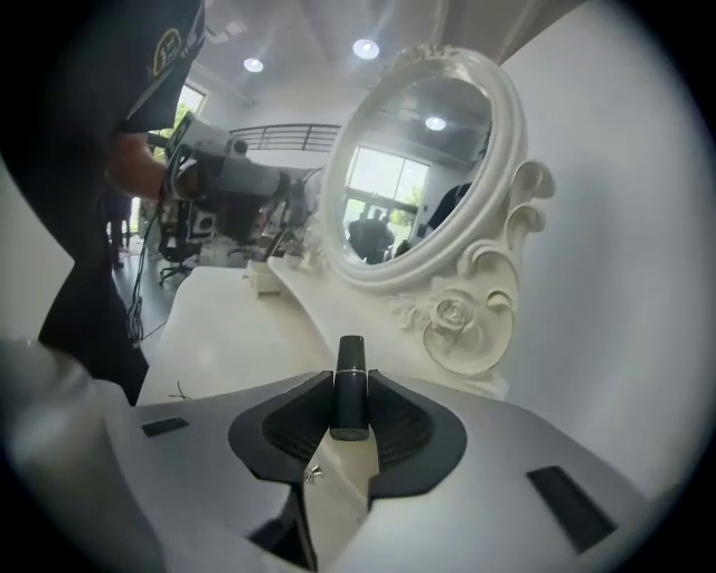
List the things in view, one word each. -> Gripper, cylinder, mirror, table, person, railing, lights, chair, wall
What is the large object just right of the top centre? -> An ornate white oval mirror
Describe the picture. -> A gripper holds a small black cylinder in front of a white table with an ornate oval mirror, while a person in dark clothes stands on the left.
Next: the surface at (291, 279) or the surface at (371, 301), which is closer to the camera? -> the surface at (371, 301)
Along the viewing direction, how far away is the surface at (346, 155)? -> 48 centimetres
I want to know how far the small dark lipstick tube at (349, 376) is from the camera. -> 10 centimetres
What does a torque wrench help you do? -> It helps you tighten a bolt to a set tightness.
